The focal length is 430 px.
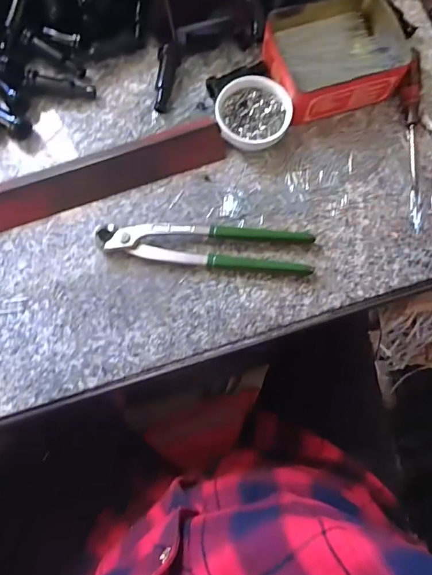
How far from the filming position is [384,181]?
43.6 centimetres

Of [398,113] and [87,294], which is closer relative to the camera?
[87,294]

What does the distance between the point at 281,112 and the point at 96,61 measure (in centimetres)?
20.1

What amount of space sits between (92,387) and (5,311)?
10.7 cm

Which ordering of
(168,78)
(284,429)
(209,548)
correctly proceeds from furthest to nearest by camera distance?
(284,429)
(168,78)
(209,548)

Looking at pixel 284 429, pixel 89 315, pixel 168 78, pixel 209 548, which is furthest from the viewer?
pixel 284 429

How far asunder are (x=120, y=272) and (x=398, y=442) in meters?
0.91

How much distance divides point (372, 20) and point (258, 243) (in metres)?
0.27

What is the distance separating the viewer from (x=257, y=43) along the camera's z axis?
1.536ft

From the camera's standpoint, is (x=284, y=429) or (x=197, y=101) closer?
(x=197, y=101)

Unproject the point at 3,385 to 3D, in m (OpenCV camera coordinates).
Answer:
(-0.187, 0.086, 0.382)

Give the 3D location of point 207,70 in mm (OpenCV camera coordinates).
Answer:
(-10, -233, 466)

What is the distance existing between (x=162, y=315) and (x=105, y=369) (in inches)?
2.72

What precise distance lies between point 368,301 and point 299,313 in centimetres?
6.7

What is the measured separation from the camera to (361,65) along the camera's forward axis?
447 millimetres

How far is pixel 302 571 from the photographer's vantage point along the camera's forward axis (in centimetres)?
24.1

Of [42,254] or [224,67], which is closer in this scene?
[42,254]

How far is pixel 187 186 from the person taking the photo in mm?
432

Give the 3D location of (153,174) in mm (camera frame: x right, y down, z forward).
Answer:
(-62, -112, 431)

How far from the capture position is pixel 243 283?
0.41 m

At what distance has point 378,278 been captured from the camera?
41.1 cm

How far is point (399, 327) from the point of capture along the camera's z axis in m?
0.95

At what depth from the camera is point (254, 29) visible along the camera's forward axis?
46.2 centimetres
